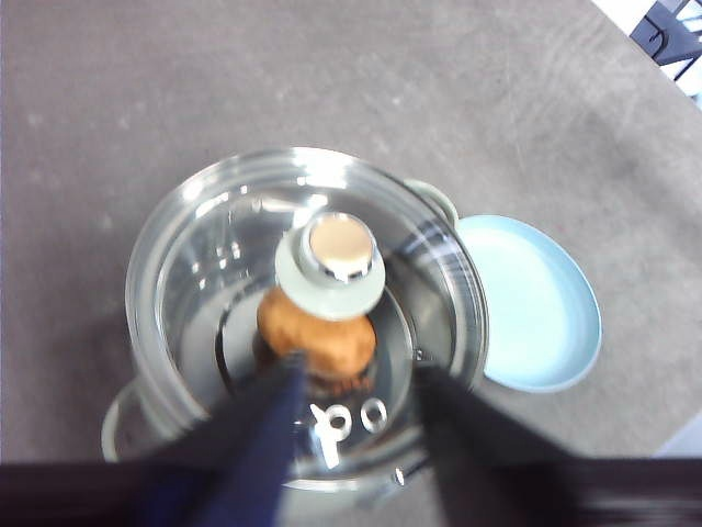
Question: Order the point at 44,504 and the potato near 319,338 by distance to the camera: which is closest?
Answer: The nearer one is the point at 44,504.

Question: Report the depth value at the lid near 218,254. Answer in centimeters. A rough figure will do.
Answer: That's 37 cm.

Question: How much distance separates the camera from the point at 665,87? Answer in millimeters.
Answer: Maybe 869 mm.

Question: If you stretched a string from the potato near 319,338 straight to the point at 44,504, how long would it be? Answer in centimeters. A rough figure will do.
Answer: About 29 cm, straight-line.

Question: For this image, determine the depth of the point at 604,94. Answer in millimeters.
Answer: Looks like 805 mm.

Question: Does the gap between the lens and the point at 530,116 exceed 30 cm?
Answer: yes

